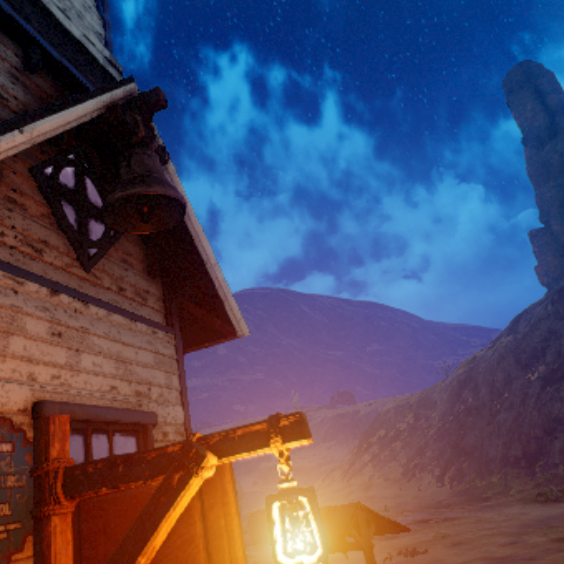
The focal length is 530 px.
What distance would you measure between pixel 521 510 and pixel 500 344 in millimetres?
26327

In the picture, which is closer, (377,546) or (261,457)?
(377,546)

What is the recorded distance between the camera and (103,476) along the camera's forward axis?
303 cm

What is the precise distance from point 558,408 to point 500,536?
19482 millimetres

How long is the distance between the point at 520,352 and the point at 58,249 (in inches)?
1774

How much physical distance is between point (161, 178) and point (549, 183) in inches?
2449

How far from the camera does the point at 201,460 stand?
2.75 metres

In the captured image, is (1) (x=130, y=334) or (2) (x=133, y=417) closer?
(2) (x=133, y=417)

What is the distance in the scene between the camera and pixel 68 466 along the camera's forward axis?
10.3 feet

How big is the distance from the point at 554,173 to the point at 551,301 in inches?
820

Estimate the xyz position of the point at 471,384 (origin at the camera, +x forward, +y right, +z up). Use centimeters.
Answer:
(4788, 1612, -835)

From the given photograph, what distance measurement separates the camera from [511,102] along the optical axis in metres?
64.4

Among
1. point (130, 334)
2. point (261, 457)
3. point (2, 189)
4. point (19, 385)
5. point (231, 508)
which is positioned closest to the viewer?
point (231, 508)

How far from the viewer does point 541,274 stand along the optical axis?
61.7m

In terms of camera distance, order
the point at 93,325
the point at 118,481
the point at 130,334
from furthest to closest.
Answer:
the point at 130,334 > the point at 93,325 > the point at 118,481

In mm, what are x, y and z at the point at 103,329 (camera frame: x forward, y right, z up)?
(5971, -2016, -497)

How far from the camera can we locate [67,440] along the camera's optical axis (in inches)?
130

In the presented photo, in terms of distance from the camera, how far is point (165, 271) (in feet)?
25.6

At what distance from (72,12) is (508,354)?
1778 inches

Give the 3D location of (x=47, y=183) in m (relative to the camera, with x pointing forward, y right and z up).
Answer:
(5.72, -2.64, 1.12)

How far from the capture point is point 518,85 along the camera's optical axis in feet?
208

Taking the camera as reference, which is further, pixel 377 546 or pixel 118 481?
pixel 377 546

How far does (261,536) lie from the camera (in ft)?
109
